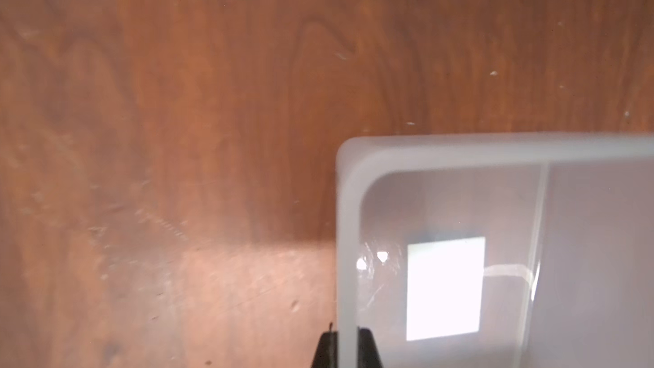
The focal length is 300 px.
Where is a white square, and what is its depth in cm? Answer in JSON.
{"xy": [445, 264], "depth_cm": 14.0}
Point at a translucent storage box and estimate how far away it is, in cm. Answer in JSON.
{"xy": [481, 281], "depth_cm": 14.3}
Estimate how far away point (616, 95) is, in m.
0.137
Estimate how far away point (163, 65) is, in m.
0.115
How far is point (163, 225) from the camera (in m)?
0.127
